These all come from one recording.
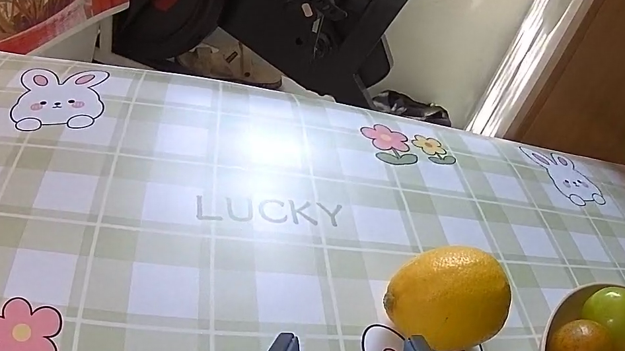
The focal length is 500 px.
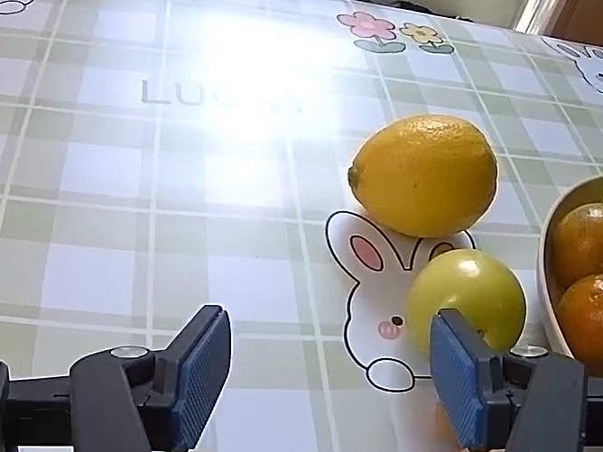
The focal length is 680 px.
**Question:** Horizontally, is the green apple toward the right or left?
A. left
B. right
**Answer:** B

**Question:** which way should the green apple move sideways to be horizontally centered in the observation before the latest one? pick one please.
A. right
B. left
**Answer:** B

